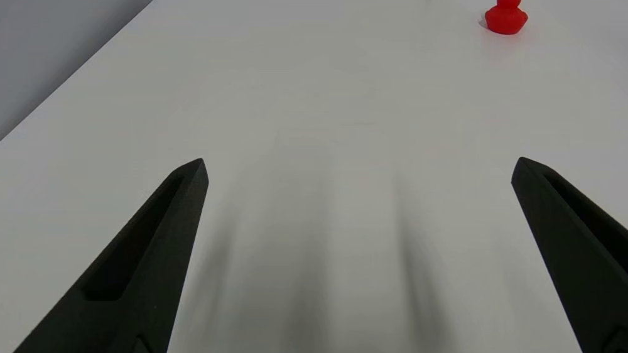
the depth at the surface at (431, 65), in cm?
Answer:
Looks like 40 centimeters.
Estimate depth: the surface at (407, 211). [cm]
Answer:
Depth: 25 centimeters.
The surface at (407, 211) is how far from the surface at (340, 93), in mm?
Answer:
approx 152 millimeters
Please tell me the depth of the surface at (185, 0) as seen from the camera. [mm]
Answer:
About 557 millimeters from the camera.
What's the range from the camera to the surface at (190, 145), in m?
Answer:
Depth: 0.31 meters.
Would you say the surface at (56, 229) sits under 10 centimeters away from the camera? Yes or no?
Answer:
no
